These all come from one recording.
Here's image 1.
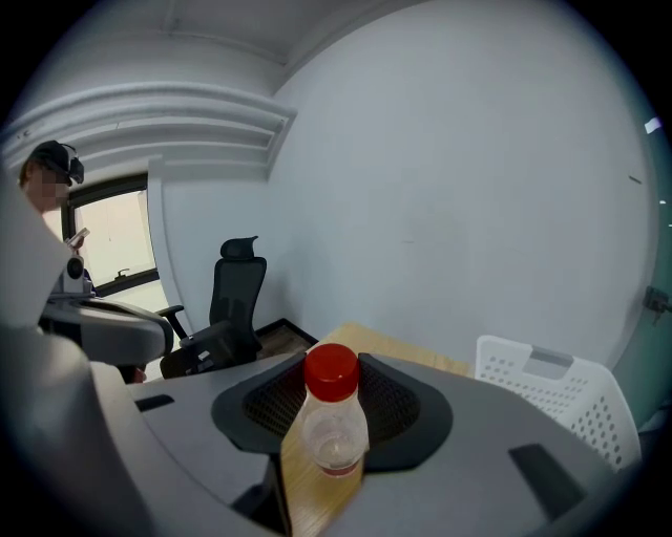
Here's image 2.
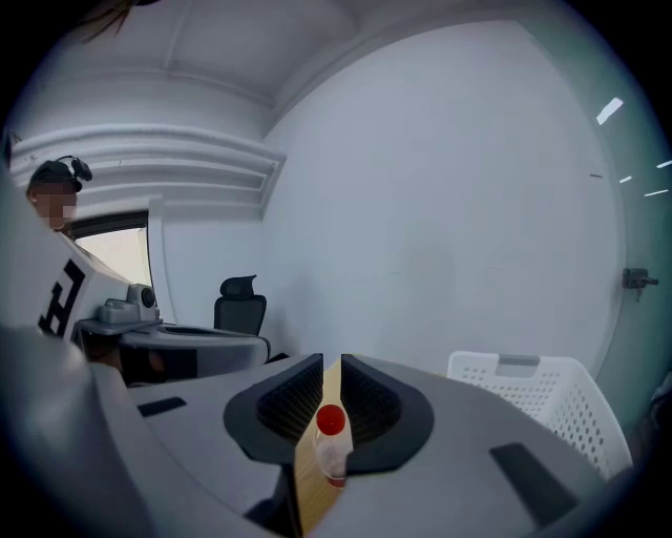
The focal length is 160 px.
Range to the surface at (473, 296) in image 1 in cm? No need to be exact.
51 centimeters.
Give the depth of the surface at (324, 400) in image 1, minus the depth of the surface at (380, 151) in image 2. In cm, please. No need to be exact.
-61 centimeters.
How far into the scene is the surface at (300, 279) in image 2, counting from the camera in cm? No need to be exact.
125 centimeters.
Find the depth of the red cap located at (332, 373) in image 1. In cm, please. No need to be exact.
8 centimeters.
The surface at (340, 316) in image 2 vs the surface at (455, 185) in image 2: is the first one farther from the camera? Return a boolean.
True
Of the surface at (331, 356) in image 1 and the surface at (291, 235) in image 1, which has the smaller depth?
The surface at (331, 356) in image 1.
